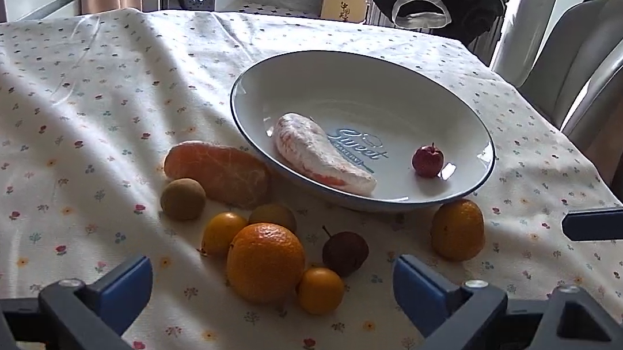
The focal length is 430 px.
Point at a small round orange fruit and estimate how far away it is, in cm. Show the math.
Pixel: (265, 254)
Edges: (266, 223), (266, 303)
Size in pixels = 303 - 223 = 80 px
Actual size: about 4.1 cm
Distance from the camera = focal length * actual size / size in pixels = 430 * 4.1 / 80 = 22.0 cm
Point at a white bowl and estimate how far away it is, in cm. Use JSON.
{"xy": [376, 109], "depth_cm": 37.6}
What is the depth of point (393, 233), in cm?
26.4
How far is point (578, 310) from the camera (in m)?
0.070
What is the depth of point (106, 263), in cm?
22.5
